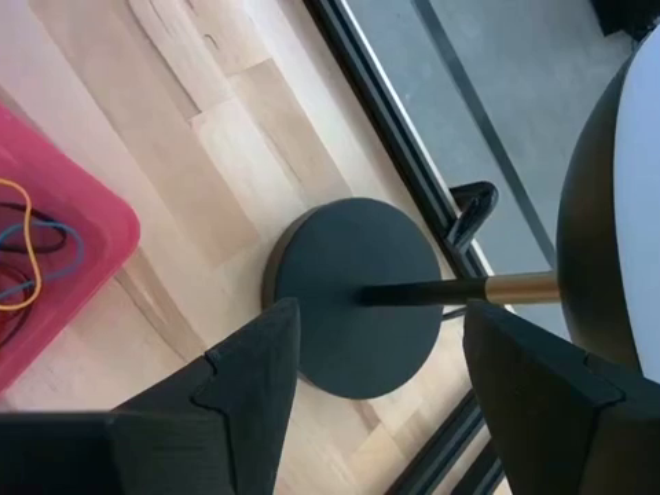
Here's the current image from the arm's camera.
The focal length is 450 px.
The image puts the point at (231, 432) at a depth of 6 cm.
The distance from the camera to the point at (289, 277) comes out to 32 cm.
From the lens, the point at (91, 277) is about 28 cm away.
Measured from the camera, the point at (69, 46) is 29 cm away.
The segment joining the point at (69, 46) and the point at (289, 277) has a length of 20 cm.
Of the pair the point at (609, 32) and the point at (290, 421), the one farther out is the point at (609, 32).
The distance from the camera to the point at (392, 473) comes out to 37 cm.
